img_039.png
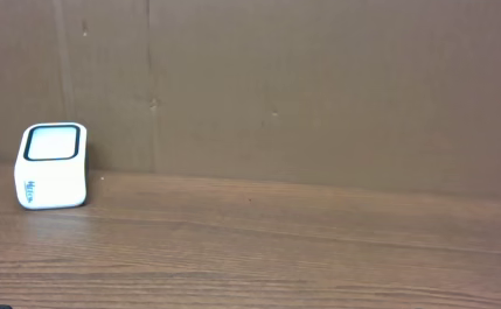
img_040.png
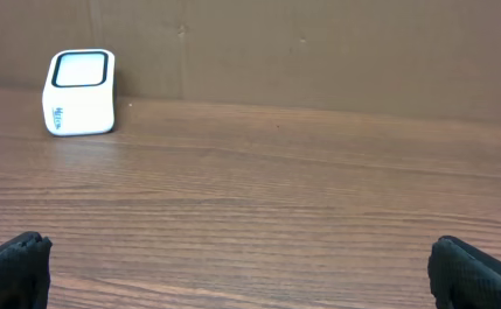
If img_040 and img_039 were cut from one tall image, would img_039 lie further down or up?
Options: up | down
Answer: up
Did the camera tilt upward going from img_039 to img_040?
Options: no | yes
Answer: no
